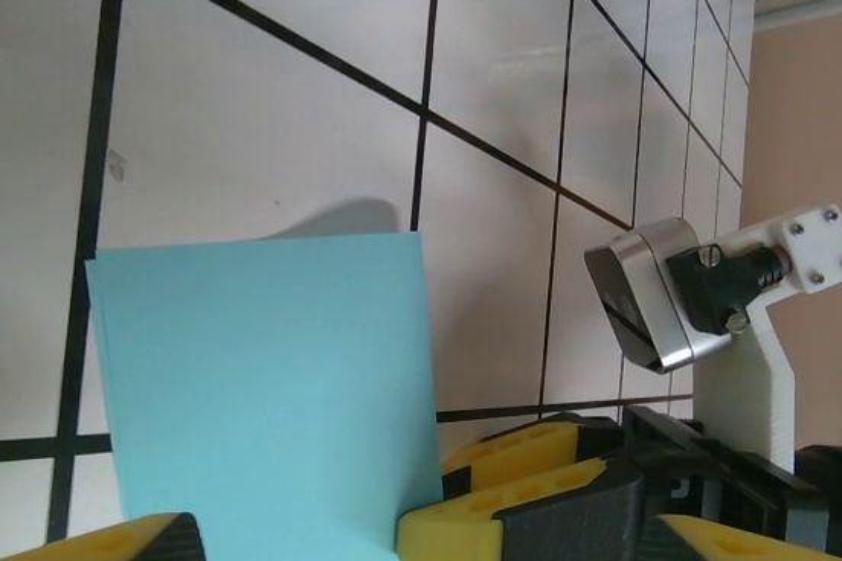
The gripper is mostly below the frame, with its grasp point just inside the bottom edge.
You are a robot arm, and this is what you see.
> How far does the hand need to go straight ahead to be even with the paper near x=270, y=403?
Around 6 centimetres to go.
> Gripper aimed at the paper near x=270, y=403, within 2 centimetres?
No.
